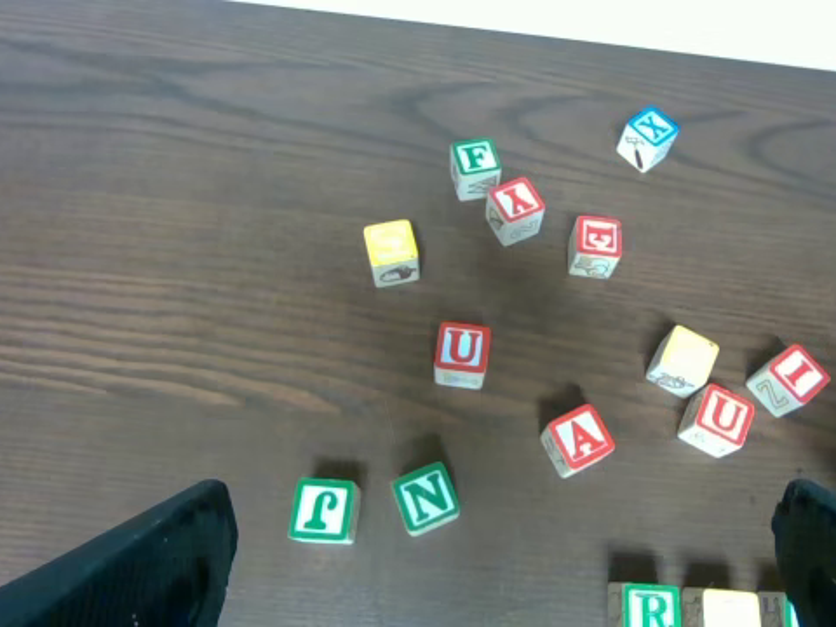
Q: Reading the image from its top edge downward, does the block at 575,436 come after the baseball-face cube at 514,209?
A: yes
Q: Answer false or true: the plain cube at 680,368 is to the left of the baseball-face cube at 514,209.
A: false
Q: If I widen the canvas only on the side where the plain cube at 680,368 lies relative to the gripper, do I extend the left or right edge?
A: right
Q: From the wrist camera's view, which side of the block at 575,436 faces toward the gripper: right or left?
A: left
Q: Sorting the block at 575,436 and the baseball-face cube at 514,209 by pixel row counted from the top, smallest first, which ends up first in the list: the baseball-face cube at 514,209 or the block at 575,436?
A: the baseball-face cube
